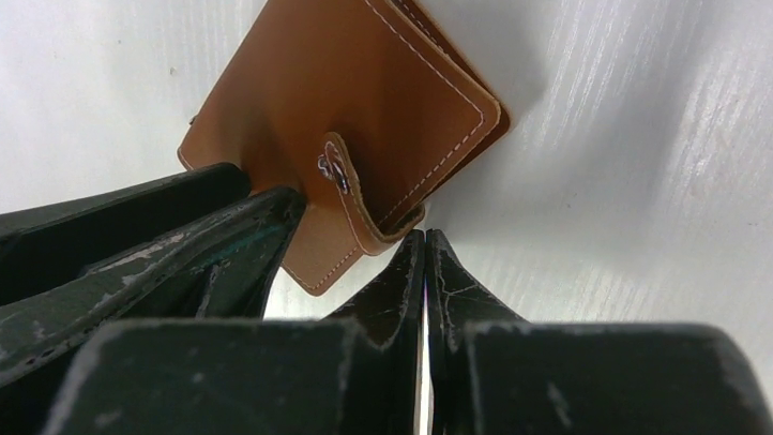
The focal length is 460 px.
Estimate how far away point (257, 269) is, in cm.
13.4
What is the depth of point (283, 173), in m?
0.148
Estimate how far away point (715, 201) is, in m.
0.117
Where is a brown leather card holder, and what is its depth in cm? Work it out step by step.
Position in the image: (350, 111)
Opposite edges: (252, 28), (422, 204)
Span in pixels = √((422 − 252)² + (204 − 28)²) = 245 px
Actual span ≈ 7.3 cm
Depth = focal length × actual span / span in pixels = 460 × 7.3 / 245 = 13.7 cm
